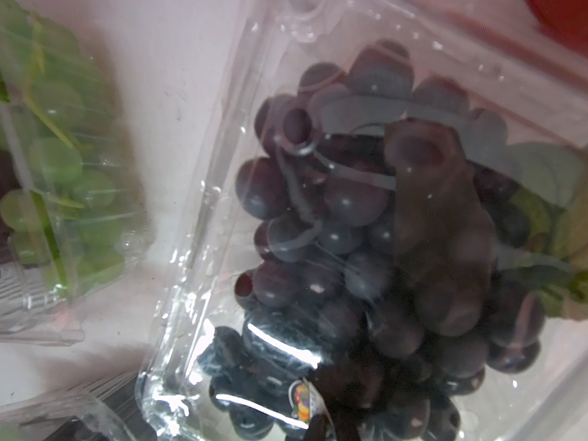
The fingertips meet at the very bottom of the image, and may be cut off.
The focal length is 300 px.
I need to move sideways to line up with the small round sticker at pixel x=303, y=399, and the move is 1.1 cm to the left.
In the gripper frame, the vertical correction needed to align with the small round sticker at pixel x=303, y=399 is 0.7 cm up.
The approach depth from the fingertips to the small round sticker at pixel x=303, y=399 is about 0.5 cm.
